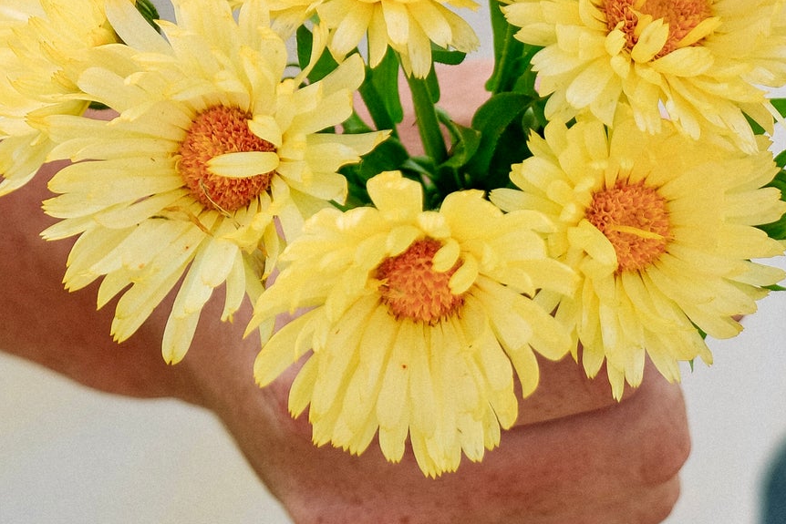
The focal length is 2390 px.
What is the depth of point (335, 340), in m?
0.459
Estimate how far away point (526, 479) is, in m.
0.539
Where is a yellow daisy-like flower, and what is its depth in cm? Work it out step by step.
Position in the image: (197, 163)
Opposite edges: (103, 303), (279, 40)
Size in the image = √((279 - 103)² + (303 - 40)²) = 316 px
True size ≈ 6.1 cm
Distance = focal length · true size / size in the image = 2390 · 6.1 / 316 = 46.1 cm
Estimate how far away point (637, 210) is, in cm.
46.2
